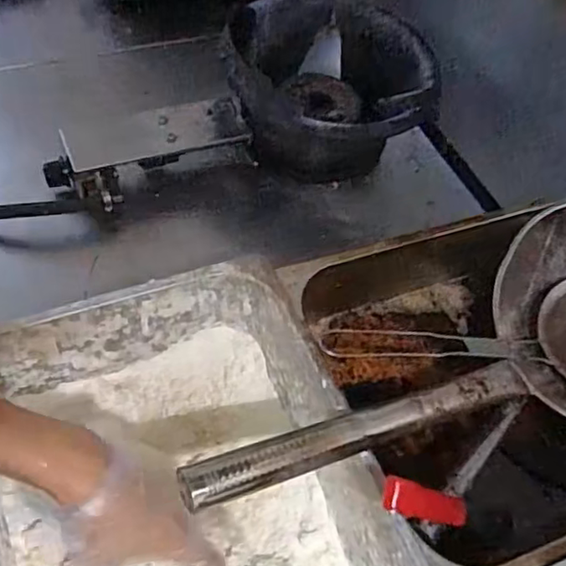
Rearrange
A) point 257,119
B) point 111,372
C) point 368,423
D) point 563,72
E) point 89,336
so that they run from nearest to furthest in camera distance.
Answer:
point 368,423 < point 89,336 < point 111,372 < point 257,119 < point 563,72

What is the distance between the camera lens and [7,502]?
0.527 metres

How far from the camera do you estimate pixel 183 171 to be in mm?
861

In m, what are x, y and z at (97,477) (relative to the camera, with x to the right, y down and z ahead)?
(-0.121, 0.127, 0.384)

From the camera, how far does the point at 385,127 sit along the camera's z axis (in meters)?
0.830

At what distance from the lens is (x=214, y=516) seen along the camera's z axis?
465mm

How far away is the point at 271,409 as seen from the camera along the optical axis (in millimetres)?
626

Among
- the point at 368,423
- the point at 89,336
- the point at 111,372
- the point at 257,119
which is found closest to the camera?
the point at 368,423

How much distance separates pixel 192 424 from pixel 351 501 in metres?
0.182

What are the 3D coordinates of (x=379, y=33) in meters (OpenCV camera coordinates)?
(0.148, -0.389, 0.960)

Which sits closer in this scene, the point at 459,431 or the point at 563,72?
the point at 459,431

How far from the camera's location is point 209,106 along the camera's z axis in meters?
0.832

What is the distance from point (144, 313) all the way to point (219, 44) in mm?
525

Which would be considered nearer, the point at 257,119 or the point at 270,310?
the point at 270,310

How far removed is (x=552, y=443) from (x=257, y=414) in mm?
298

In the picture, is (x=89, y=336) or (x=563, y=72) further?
(x=563, y=72)

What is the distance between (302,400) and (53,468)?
266 mm

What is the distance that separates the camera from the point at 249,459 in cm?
43.6

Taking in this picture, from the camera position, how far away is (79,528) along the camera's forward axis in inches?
15.19

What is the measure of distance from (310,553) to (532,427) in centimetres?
26.1

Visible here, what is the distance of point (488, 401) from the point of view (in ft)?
1.923

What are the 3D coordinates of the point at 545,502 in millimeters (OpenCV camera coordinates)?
(261, 221, 631)

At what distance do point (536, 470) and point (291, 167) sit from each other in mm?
499
